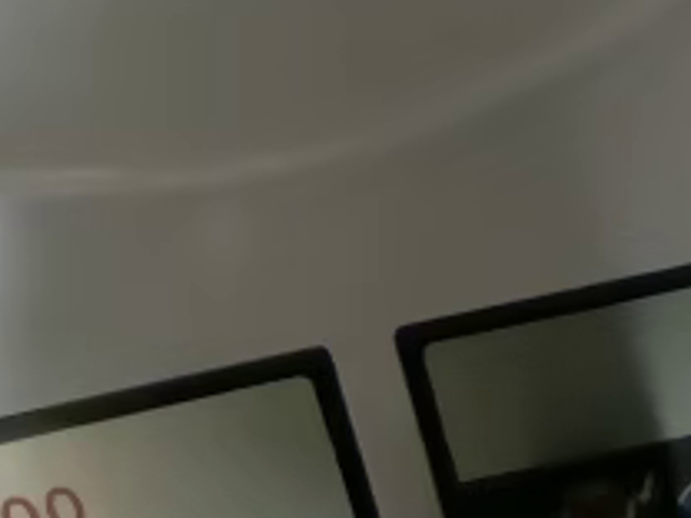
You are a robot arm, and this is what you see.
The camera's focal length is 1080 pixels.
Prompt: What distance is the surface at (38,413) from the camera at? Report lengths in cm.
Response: Roughly 9.7 cm.

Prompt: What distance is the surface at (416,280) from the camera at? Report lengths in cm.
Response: Roughly 9.0 cm.

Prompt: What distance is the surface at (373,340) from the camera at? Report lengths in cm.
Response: Roughly 9.2 cm.

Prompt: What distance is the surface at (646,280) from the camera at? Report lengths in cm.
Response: Roughly 8.7 cm.

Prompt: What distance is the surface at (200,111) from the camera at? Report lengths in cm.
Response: Roughly 8.7 cm.

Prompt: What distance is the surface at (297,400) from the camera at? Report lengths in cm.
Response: Roughly 9.4 cm.

